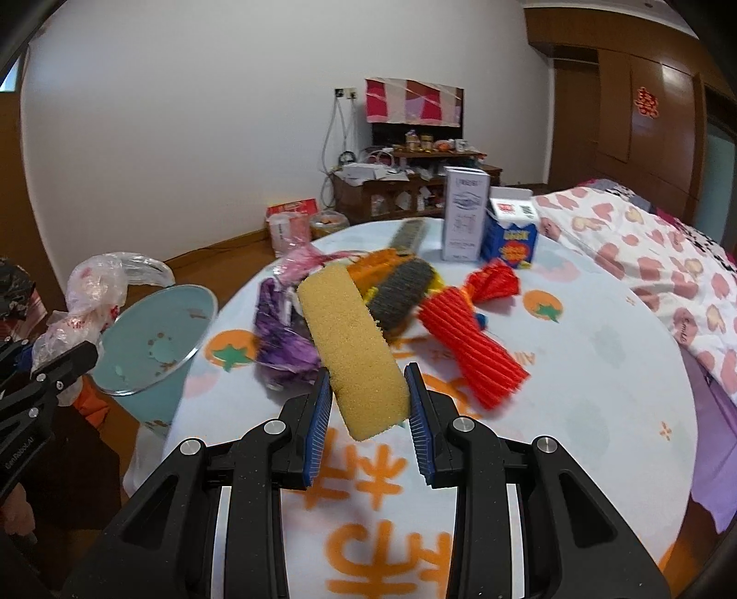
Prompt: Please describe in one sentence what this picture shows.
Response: A black two-fingered gripper holds a yellow sponge-like block over a round table bearing assorted colourful items and two cartons, in a room with a bed and a cabinet in the background.

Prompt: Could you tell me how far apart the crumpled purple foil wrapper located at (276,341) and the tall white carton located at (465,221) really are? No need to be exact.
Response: 29 centimeters

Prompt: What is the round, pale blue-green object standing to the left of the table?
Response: It is an open bin or bucket.

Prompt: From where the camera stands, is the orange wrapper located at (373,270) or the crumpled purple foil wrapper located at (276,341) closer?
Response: the crumpled purple foil wrapper

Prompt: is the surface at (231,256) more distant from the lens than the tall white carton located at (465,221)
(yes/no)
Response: yes

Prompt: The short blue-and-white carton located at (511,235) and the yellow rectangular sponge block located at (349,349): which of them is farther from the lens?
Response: the short blue-and-white carton

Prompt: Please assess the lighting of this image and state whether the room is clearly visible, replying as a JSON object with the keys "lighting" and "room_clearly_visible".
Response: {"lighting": "moderate indoor light", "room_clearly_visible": true}

